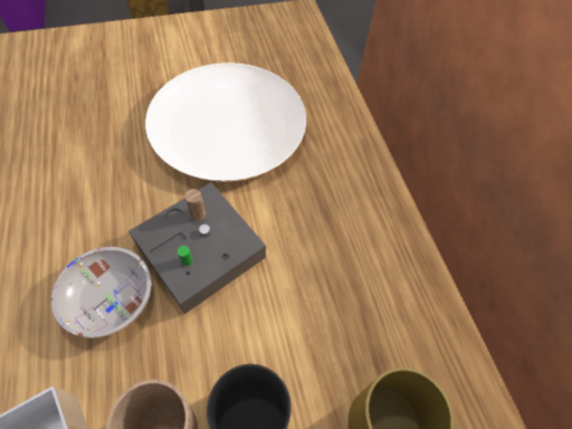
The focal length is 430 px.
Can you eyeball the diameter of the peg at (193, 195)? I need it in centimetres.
2.2 centimeters

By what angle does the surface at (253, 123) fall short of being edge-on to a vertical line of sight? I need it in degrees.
90 degrees

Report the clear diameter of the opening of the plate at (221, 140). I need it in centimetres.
26.7 centimeters

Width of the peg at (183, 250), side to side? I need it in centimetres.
1.5 centimeters

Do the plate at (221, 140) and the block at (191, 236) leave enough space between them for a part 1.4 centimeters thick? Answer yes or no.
no

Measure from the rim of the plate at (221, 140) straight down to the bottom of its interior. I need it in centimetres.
2.9 centimeters

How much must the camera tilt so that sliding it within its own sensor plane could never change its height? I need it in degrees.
32 degrees

